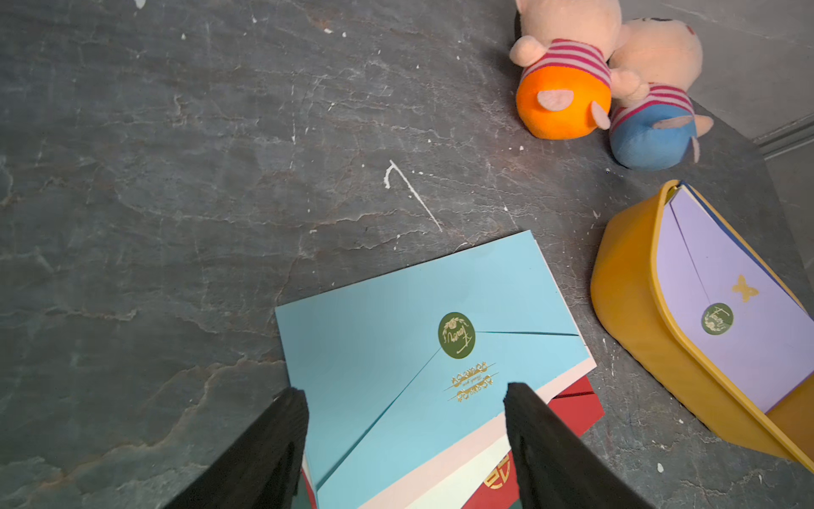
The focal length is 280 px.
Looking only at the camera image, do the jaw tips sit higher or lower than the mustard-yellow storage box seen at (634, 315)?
lower
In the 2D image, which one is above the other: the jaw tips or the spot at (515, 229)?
the spot at (515, 229)
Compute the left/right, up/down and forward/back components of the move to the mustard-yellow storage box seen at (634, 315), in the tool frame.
18.7 cm right, 6.6 cm down, 12.1 cm forward
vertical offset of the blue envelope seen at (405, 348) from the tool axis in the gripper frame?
6.1 cm down
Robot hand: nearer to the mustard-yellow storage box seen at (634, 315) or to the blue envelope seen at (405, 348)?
the blue envelope
